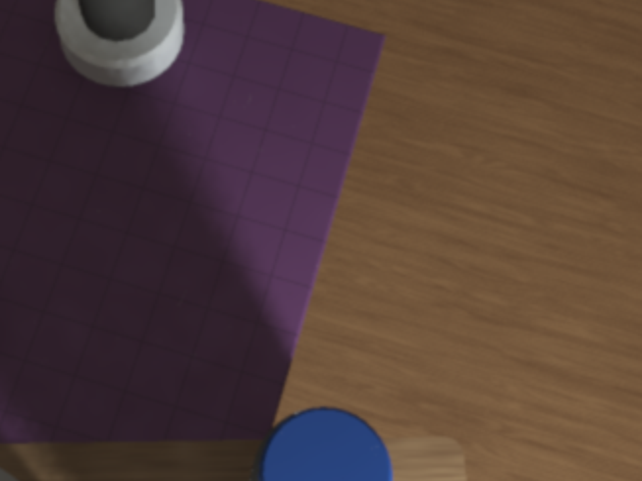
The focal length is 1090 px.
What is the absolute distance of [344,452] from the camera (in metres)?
0.562

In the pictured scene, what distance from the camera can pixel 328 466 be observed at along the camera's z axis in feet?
1.833

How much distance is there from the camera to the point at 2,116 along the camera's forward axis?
754mm

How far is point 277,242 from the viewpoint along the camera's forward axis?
0.744m

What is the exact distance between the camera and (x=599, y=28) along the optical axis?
180.6 cm

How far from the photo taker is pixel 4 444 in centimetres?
68.2
